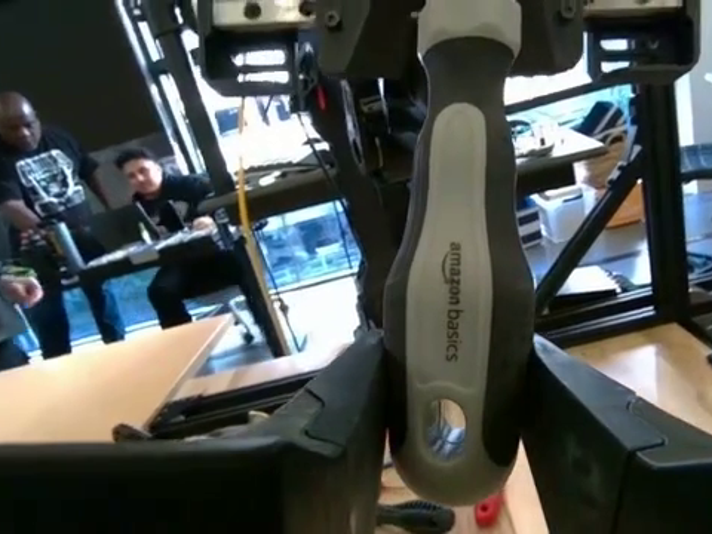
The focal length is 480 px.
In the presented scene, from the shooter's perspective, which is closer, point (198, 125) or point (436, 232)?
point (436, 232)

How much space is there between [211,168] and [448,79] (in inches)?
40.03

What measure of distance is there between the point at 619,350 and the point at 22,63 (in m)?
3.680

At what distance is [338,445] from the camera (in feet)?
0.200

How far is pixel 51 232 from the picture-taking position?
212.4 cm

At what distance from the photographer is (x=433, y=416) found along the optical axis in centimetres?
8.8

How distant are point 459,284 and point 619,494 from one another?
1.64 inches

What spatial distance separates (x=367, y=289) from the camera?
598mm

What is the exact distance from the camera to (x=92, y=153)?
3228mm

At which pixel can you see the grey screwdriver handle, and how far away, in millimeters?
[456,282], 87 millimeters

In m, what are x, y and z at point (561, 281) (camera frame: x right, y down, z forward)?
(0.278, 0.019, 0.627)

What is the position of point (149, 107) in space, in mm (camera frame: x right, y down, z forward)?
(-1327, -1030, 3222)

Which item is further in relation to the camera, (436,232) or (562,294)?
(562,294)

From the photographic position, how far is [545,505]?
0.269 feet

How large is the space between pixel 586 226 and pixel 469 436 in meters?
0.594

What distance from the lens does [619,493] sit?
0.189 ft

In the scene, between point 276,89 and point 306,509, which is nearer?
point 306,509

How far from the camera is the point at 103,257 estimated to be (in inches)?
85.85
